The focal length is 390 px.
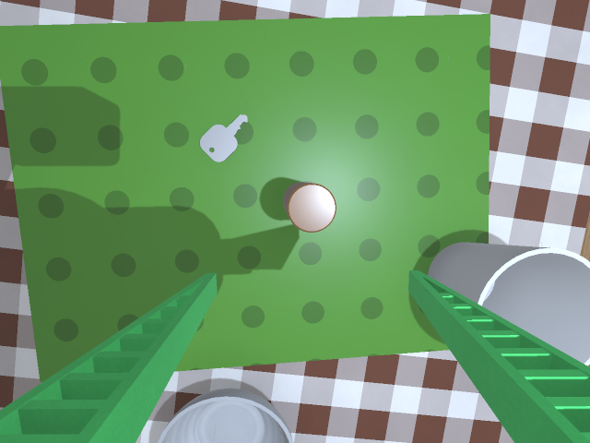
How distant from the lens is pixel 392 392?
34.4 cm

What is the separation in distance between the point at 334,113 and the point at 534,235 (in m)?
0.20

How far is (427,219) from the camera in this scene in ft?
1.07

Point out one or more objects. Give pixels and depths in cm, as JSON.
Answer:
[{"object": "cylinder", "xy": [310, 206], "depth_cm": 23.8}, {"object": "key", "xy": [222, 139], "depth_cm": 30.4}, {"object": "cup", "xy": [525, 289], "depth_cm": 30.0}]

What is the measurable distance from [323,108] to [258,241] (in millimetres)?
119

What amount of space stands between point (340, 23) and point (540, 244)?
25.3cm

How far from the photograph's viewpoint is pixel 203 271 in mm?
318

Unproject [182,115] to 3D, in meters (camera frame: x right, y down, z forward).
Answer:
(-0.089, -0.083, 0.303)

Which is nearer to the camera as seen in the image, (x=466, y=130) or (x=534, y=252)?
(x=534, y=252)

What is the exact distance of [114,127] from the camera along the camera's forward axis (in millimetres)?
301

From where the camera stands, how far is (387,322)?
0.33m

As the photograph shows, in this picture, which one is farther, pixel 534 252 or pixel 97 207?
pixel 97 207

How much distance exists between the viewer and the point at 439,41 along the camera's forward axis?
1.017 feet

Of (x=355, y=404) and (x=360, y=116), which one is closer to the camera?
(x=360, y=116)

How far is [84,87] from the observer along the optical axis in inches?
11.65

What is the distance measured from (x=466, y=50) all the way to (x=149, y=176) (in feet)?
0.90

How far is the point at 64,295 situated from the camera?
0.31 m

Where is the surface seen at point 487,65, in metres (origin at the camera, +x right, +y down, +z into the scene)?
(0.157, -0.127, 0.315)
